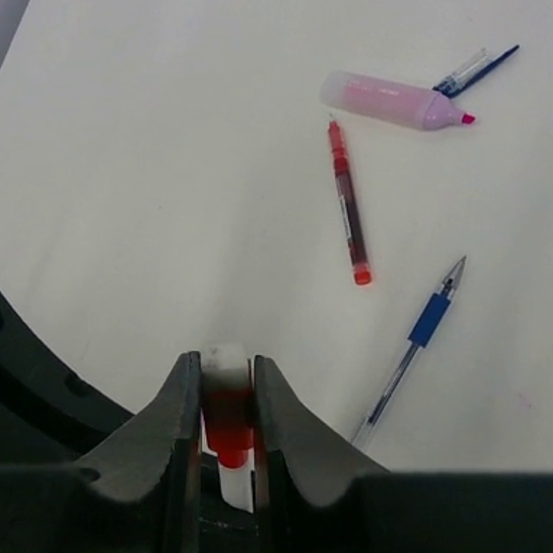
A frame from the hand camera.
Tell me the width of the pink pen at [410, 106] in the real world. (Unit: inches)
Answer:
1.0
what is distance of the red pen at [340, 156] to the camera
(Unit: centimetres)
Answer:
36.0
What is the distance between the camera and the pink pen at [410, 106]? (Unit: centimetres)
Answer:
34.2
